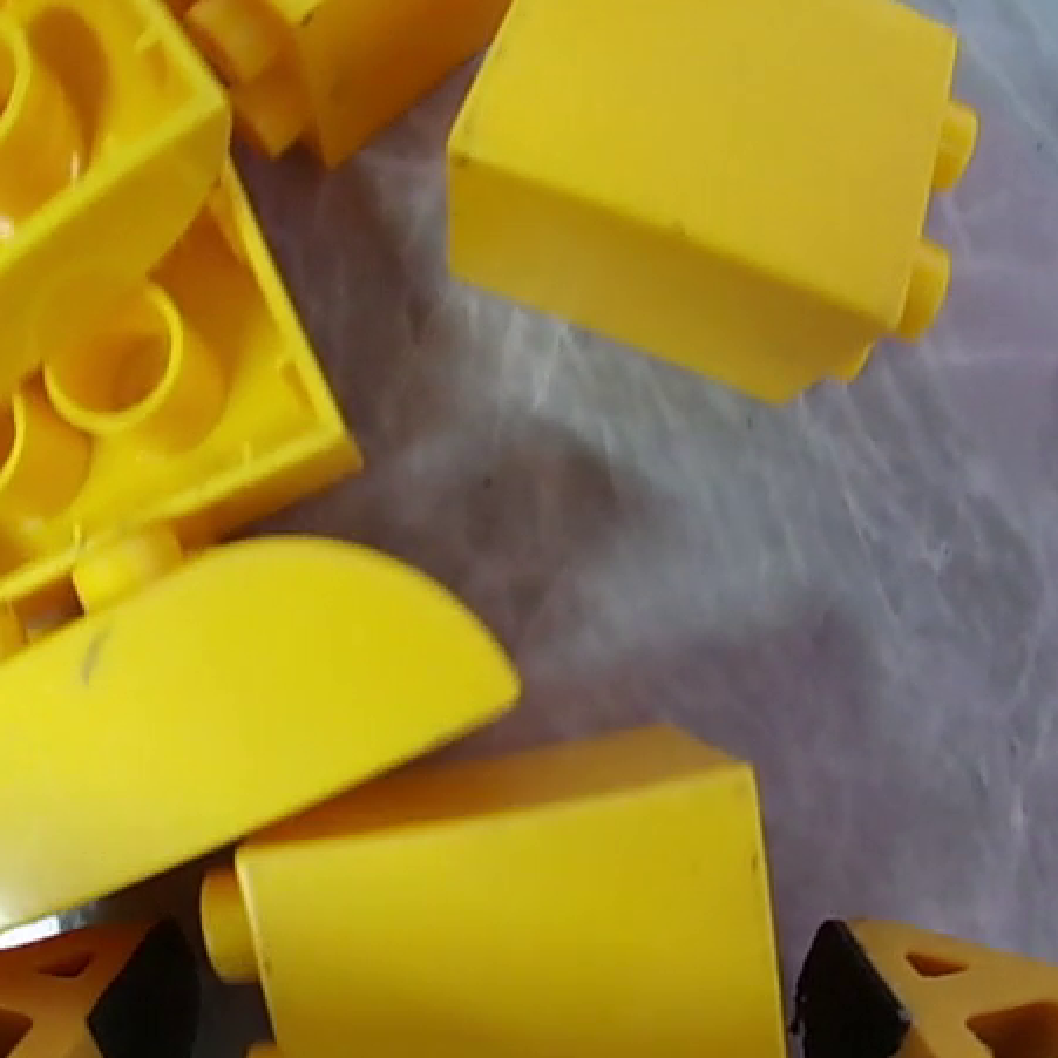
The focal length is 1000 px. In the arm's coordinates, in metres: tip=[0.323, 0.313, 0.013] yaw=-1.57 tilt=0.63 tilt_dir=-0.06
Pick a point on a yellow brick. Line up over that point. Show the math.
Yellow brick: at (512, 974)
Going straight down, the gripper lands at: (510, 978)
Error right in the image ≈ -0.001 m
Error up in the image ≈ 0.010 m
Image right, in the arm's axes = (cos(yaw), sin(yaw)) = (cos(-1.57), sin(-1.57)) = (0.001, -1.000)
Image up, in the arm's axes = (-sin(yaw), cos(yaw)) = (1.000, 0.001)
Move = error right * image right + error up * image up = -0.001 * (0.001, -1.000) + 0.010 * (1.000, 0.001) = (0.010, 0.001) m
Goal = tip + move = (0.323, 0.313) + (0.010, 0.001) = (0.333, 0.314) m
Distance to move = sqrt(0.010^2 + 0.001^2) = 0.010 m
Lined up to begin with (within 0.02 m)? 0.010 < 0.02, so yes
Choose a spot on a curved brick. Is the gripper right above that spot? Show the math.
Curved brick: at (158, 726)
Going straight down, the gripper lands at: (510, 978)
Error right in the image ≈ -0.026 m
Error up in the image ≈ 0.028 m
Image right, in the arm's axes = (cos(yaw), sin(yaw)) = (cos(-1.57), sin(-1.57)) = (0.001, -1.000)
Image up, in the arm's axes = (-sin(yaw), cos(yaw)) = (1.000, 0.001)
Move = error right * image right + error up * image up = -0.026 * (0.001, -1.000) + 0.028 * (1.000, 0.001) = (0.028, 0.026) m
Goal = tip + move = (0.323, 0.313) + (0.028, 0.026) = (0.351, 0.339) m
Distance to move = sqrt(0.028^2 + 0.026^2) = 0.038 m
Lined up (within 0.02 m)? 0.038 >= 0.02, so no
